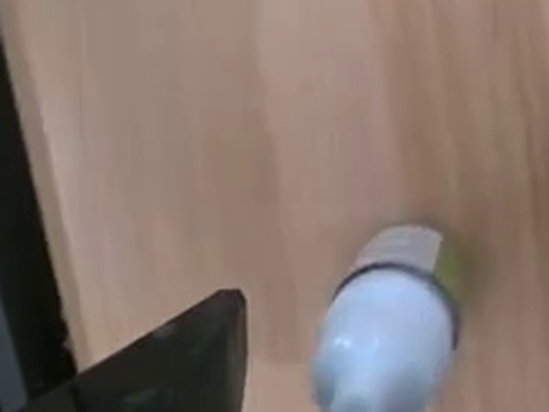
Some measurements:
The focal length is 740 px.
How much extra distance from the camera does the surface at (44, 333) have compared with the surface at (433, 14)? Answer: 0.035 meters.
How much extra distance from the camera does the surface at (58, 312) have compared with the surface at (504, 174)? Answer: 0.034 meters.
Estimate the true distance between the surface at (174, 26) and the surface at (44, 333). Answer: 0.063 meters.
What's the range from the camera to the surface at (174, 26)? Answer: 0.125 meters.
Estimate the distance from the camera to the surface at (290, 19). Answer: 0.118 meters.
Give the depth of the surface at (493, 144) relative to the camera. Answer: 0.111 meters.
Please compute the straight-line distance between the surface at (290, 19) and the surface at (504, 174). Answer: 0.042 meters.
